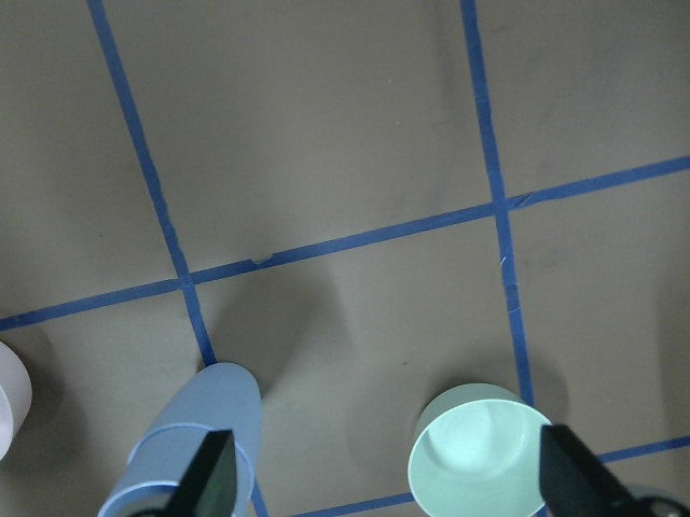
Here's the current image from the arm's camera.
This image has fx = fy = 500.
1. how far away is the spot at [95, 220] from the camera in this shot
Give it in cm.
37 centimetres, roughly.
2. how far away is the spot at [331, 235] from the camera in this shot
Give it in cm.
37 centimetres, roughly.
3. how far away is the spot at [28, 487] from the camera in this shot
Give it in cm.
43 centimetres, roughly.
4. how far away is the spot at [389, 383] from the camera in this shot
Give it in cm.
41 centimetres, roughly.
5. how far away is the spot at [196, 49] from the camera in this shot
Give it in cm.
34 centimetres, roughly.
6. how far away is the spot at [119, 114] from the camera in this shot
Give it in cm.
35 centimetres, roughly.
